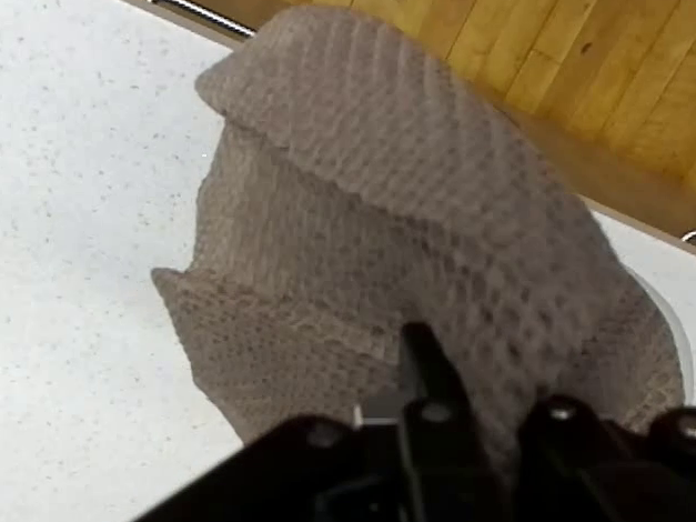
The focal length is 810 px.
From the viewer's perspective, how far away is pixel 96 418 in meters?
0.53

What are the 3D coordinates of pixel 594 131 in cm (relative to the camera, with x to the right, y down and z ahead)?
(40.5, -21.3, 138.5)

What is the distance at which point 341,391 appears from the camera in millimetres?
174

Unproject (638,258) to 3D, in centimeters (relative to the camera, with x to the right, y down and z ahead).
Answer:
(18.3, -0.1, 52.8)

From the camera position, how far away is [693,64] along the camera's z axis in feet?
4.49

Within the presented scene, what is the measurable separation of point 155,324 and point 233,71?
330 millimetres

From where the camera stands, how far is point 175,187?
472mm

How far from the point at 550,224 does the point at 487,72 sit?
1.22 metres

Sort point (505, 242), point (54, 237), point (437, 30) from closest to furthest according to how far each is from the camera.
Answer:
1. point (505, 242)
2. point (54, 237)
3. point (437, 30)

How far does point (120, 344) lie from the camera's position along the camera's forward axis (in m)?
0.51

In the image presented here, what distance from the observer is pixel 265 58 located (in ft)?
0.65

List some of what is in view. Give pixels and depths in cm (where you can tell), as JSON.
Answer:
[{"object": "towel", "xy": [364, 187], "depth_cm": 16.7}, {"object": "bowl", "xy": [681, 334]}]

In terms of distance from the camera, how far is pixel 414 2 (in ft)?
4.17

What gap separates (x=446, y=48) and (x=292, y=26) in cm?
114.5

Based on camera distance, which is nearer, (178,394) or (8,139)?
(8,139)

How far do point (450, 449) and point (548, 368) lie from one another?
0.03 meters

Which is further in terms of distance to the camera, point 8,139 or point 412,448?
point 8,139

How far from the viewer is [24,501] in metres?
0.55
